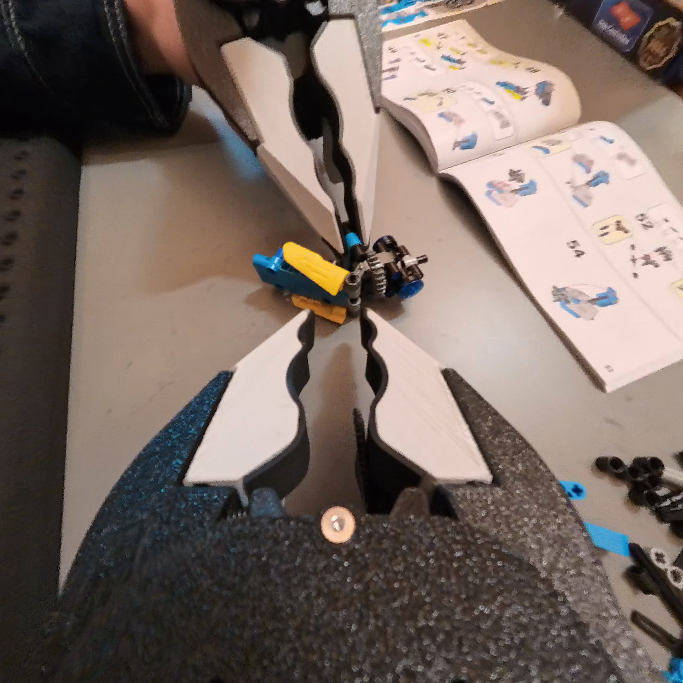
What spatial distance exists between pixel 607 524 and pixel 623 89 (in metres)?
0.348

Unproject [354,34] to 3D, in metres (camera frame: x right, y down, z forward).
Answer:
(0.006, -0.146, 0.136)

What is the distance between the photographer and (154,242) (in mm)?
210

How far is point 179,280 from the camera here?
7.73 inches

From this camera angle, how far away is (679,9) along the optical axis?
0.728 ft

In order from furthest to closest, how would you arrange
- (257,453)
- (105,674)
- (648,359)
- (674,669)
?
(648,359)
(674,669)
(257,453)
(105,674)

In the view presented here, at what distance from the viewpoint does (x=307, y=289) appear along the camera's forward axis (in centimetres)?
16.5

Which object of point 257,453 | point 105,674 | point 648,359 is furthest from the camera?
point 648,359

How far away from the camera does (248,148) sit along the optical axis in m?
0.243

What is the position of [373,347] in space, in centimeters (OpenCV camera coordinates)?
(1.2, 0.2, 10.5)

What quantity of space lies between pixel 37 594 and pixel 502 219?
1.042ft

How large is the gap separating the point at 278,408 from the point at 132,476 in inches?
1.38

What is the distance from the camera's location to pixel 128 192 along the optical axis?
0.755 ft

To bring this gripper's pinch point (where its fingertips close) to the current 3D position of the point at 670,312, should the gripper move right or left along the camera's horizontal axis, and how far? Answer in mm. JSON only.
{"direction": "right", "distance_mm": 196}

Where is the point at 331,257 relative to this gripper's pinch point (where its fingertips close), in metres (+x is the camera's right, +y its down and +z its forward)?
(-0.006, -0.043, 0.046)

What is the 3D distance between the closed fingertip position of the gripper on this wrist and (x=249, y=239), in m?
0.104

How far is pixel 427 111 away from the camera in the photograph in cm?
22.0

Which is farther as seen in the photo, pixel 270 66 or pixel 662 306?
pixel 662 306

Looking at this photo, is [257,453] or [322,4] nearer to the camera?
[257,453]

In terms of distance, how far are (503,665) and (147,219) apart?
0.282 m

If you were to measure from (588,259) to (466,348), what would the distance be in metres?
0.103

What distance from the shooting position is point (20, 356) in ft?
0.526

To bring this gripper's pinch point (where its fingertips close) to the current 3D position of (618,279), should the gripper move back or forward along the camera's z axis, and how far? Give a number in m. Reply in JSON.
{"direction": "forward", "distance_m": 0.027}

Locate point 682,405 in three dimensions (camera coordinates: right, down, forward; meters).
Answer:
(0.181, 0.034, 0.152)

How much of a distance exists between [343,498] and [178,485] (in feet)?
0.331

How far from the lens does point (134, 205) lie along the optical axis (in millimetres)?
224
